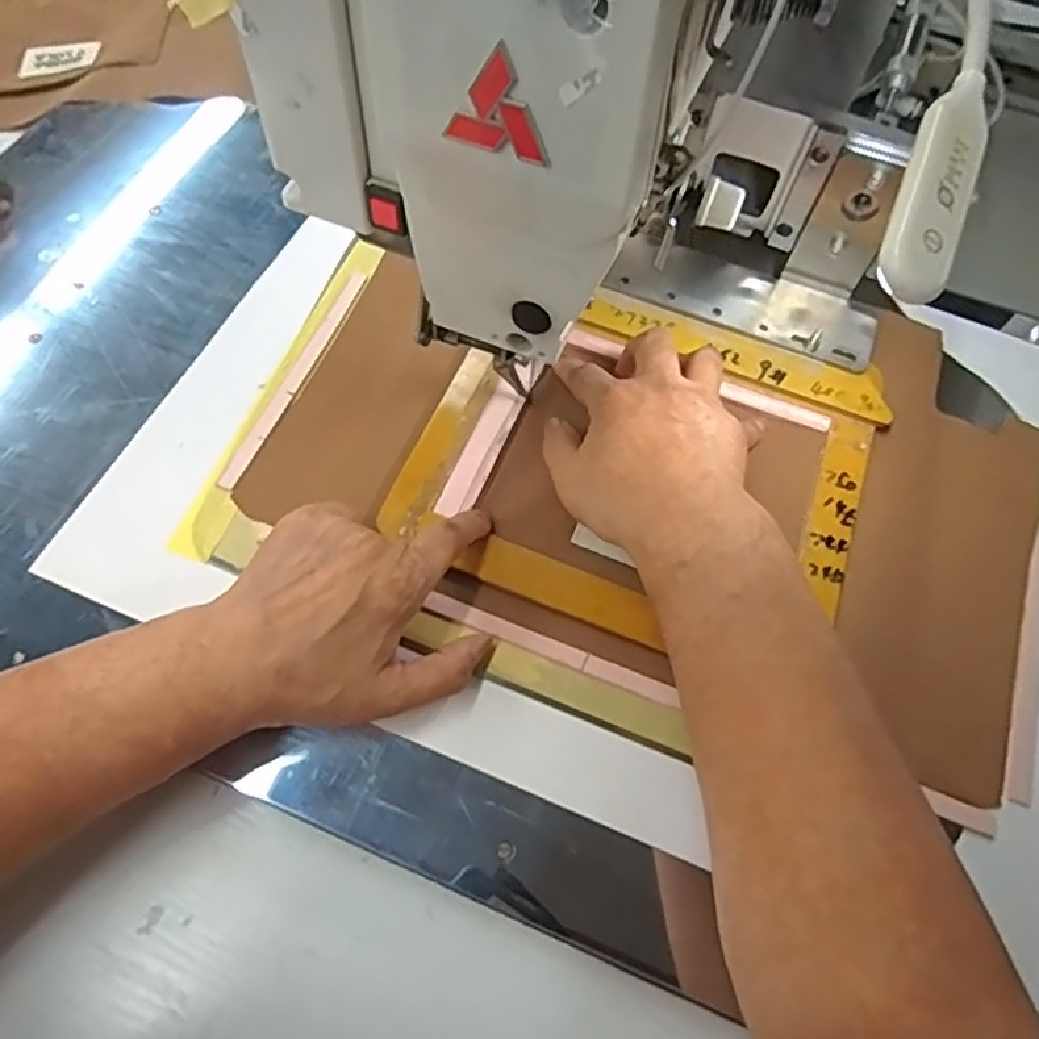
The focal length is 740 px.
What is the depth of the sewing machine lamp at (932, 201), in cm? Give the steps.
Endpoints: (976, 72), (903, 303)
True span ≈ 9.3 cm
Span in the image = √((976 − 903)² + (303 − 72)²) = 242 px
Depth = focal length × true span / span in the image = 740 × 9.3 / 242 = 28.4 cm
